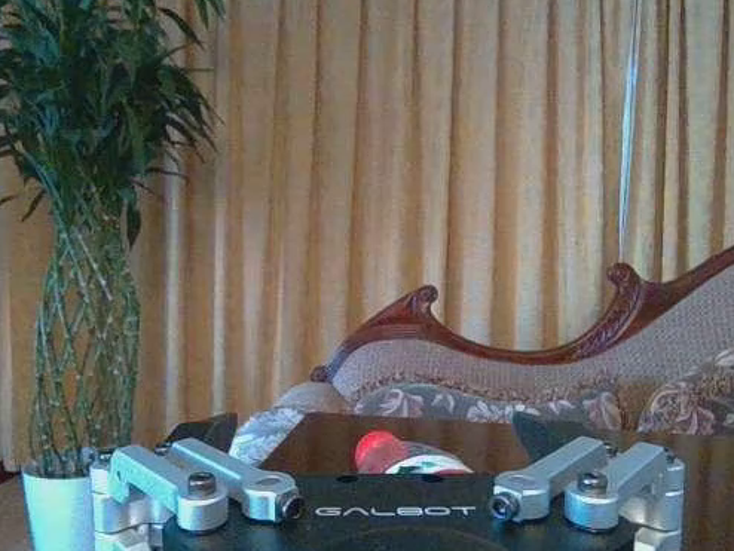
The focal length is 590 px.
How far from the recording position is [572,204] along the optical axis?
7.147 ft

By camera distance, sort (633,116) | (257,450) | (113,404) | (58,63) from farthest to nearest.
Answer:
(633,116) > (113,404) > (58,63) > (257,450)

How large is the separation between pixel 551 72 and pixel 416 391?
1391mm

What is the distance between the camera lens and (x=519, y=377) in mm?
1642

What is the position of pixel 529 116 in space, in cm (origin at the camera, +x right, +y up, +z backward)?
(60.6, 59.3, -220.9)

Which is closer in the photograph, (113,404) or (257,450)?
(257,450)

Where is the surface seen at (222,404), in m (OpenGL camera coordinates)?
(-0.577, -0.516, -2.299)

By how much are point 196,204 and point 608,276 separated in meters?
1.56

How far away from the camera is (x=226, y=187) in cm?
234.2

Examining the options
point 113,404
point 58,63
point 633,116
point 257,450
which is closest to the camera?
point 257,450

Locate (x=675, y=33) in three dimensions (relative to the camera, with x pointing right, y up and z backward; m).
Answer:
(1.119, 0.880, -2.164)

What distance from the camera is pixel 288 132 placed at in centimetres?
231.1

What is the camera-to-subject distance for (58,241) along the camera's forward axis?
1648 millimetres

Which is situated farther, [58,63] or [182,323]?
[182,323]

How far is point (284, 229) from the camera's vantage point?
232.1 cm

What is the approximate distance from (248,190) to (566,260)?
1.25 metres

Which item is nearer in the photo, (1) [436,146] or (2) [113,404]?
(2) [113,404]

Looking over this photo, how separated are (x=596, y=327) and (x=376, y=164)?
1.03 m

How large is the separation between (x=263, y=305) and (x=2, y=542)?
1211 mm

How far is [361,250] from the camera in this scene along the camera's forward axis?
229.3 cm

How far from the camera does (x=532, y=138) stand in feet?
7.24

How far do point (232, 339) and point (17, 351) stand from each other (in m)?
0.97

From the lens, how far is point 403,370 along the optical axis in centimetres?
160.5
